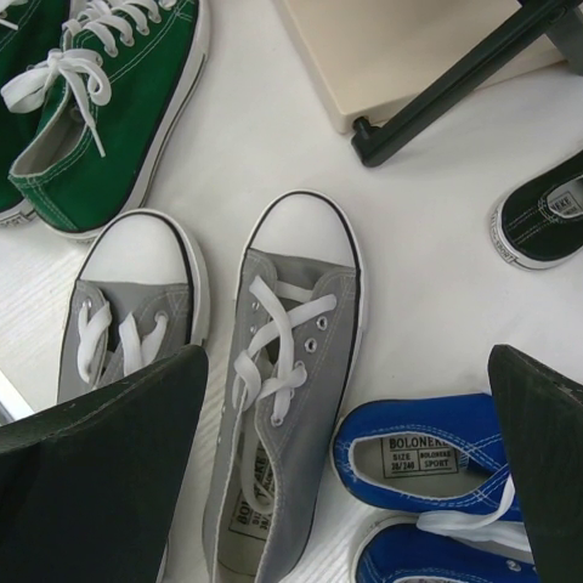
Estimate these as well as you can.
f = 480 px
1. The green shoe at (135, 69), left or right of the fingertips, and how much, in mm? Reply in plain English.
The left/right gap between the gripper fingers and the green shoe at (135, 69) measures 150 mm to the left.
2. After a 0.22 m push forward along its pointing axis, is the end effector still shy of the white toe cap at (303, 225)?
Nope
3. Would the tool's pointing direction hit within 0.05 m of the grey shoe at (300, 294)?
Nope
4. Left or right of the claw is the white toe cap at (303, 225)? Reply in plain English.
To bring the tool in line with the white toe cap at (303, 225), nudge it left.
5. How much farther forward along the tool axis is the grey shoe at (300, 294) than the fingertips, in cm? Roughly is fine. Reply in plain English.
The forward offset of the grey shoe at (300, 294) from the gripper's fingertips along the gripper's axis is 11 cm.
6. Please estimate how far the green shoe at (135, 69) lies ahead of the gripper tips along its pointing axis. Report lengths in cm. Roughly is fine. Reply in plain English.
Counting only the direction the gripper points, the green shoe at (135, 69) is ahead of the jaw tips by 25 cm.
